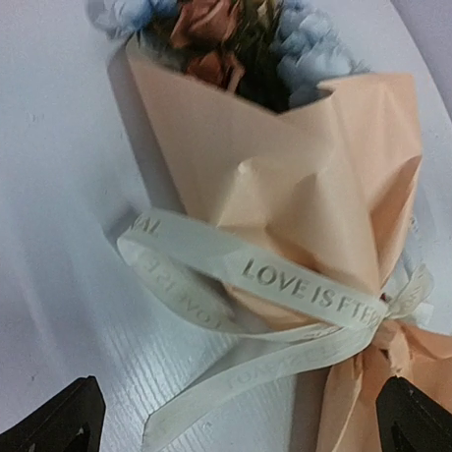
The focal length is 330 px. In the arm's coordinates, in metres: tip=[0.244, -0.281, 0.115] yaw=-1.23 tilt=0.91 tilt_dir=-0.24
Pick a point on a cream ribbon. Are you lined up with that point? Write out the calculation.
Cream ribbon: pixel (304, 292)
Spot straight below the gripper: (137, 360)
Offset right in the picture ≈ 0.073 m
Offset up in the picture ≈ 0.040 m
Picture right, in the arm's axes = (cos(yaw), sin(yaw)) = (cos(-1.23), sin(-1.23)) = (0.334, -0.942)
Picture up, in the arm's axes = (-sin(yaw), cos(yaw)) = (0.942, 0.334)
Move = offset right × picture right + offset up × picture up = 0.073 × (0.334, -0.942) + 0.040 × (0.942, 0.334) = (0.062, -0.055) m
Target = tip + move = (0.244, -0.281) + (0.062, -0.055) = (0.306, -0.336) m
Length of the move = √(0.062² + (-0.055)²) = 0.083 m
Lined up (within 0.02 m)? 0.083 ≥ 0.02, so no
